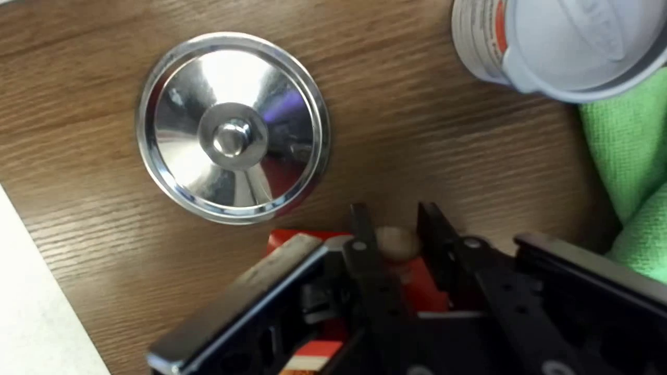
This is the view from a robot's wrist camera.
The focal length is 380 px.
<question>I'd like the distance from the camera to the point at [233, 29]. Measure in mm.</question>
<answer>190 mm</answer>
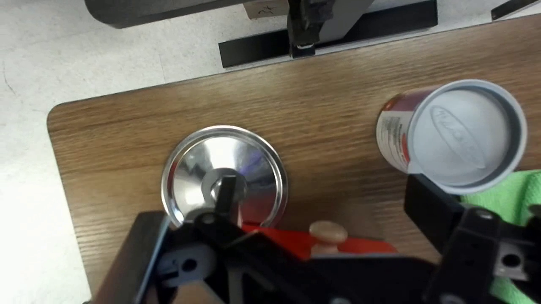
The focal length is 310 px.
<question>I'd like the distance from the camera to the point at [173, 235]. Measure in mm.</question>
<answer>110 mm</answer>
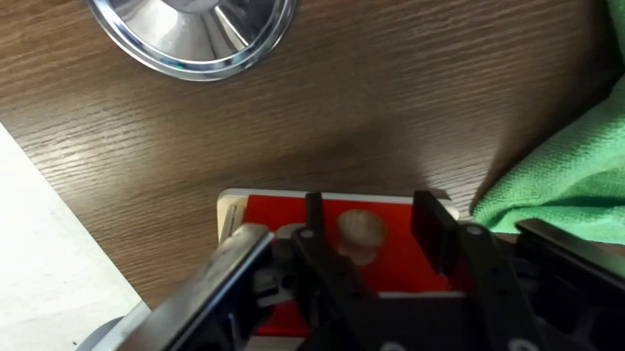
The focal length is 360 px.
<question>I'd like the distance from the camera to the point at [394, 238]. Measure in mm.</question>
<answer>196 mm</answer>
